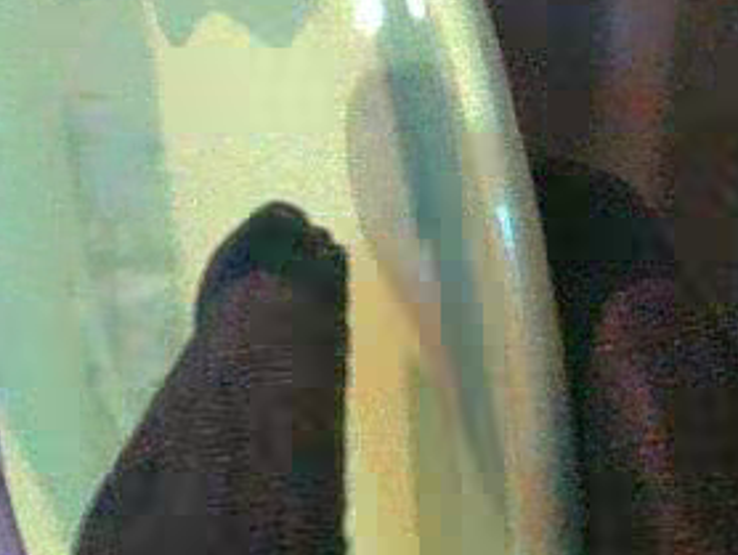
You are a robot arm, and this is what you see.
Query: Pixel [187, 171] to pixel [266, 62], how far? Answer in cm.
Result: Approximately 3.8 cm.
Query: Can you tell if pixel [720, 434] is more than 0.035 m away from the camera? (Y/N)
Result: Y.
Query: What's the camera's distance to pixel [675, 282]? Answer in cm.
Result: Approximately 7.7 cm.
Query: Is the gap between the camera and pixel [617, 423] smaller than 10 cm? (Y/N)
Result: Y.
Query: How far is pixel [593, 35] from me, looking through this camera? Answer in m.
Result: Approximately 0.518 m.
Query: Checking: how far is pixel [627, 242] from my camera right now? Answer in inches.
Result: Approximately 3.2 in.
